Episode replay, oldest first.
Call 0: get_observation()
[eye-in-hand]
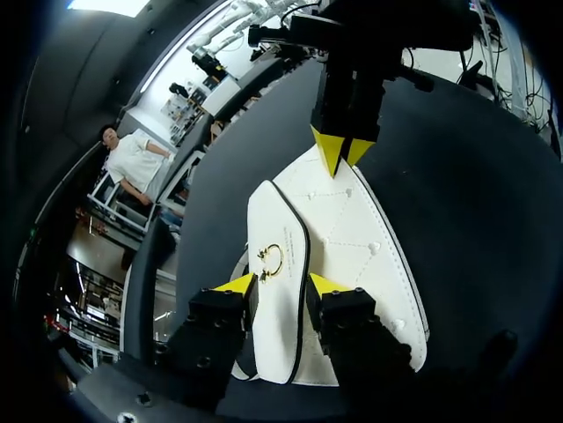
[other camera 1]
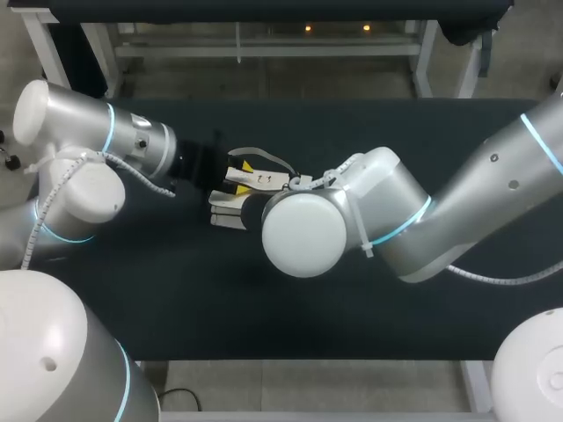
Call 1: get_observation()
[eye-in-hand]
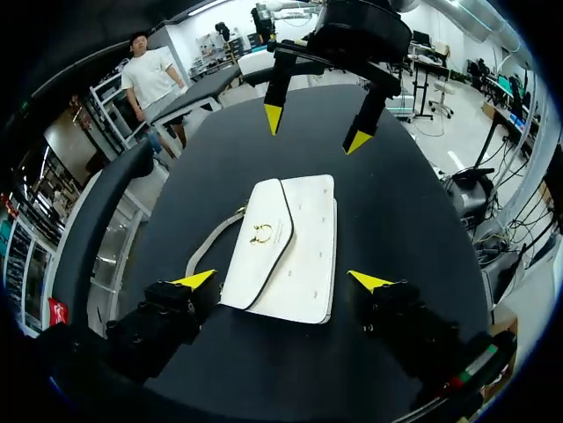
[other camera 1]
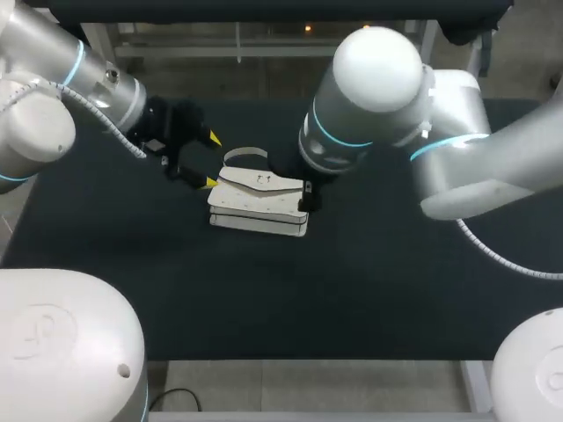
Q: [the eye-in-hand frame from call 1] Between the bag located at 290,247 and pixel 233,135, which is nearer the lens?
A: the bag located at 290,247
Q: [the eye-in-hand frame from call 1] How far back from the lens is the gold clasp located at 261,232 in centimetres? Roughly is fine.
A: 25 cm
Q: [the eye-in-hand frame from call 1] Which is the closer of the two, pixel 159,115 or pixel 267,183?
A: pixel 267,183
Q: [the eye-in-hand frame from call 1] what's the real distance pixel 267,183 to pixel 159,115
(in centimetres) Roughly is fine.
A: 171 cm
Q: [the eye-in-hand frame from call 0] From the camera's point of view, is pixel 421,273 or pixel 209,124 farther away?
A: pixel 209,124
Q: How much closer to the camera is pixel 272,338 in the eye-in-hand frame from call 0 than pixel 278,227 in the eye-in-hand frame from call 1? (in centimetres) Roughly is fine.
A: 13 cm
